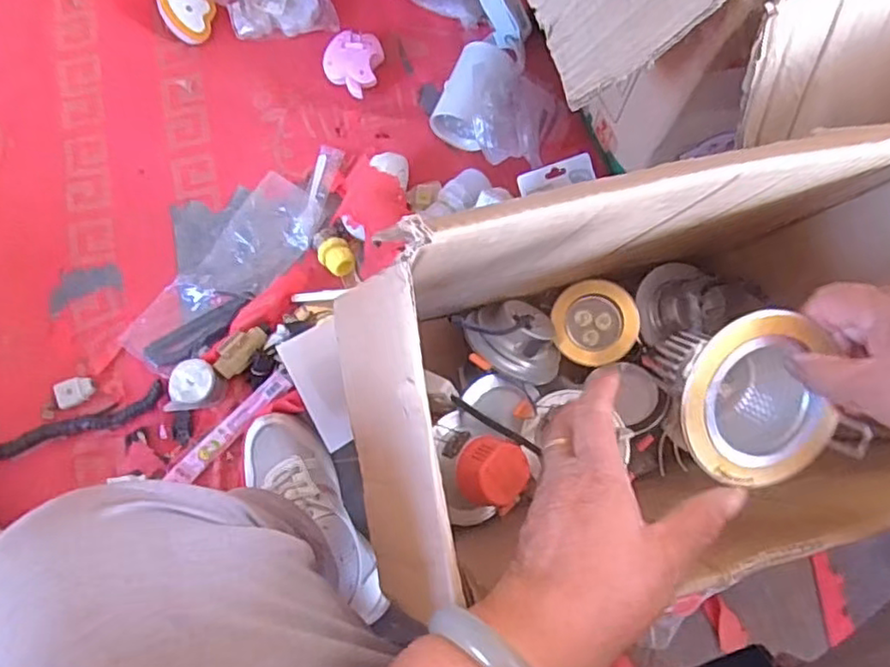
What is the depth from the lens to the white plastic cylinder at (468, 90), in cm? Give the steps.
Edges: (495, 44), (448, 145)
True size parallel to the image plane ≈ 13.4 cm
Size in pixels = √((495 - 448)² + (145 - 44)²) = 111 px
Focal length ≈ 650 px
Distance = focal length · true size / size in pixels = 650 · 13.4 / 111 = 78.5 cm
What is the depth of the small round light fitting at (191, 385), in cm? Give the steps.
Edges: (167, 386), (226, 386)
True size parallel to the image plane ≈ 6.4 cm
Size in pixels = 226 - 167 = 59 px
Distance = focal length · true size / size in pixels = 650 · 6.4 / 59 = 70.5 cm
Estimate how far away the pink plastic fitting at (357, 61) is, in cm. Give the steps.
Edges: (353, 31), (353, 97)
True size parallel to the image plane ≈ 8.3 cm
Size in pixels = 97 - 31 = 66 px
Distance = focal length · true size / size in pixels = 650 · 8.3 / 66 = 81.7 cm
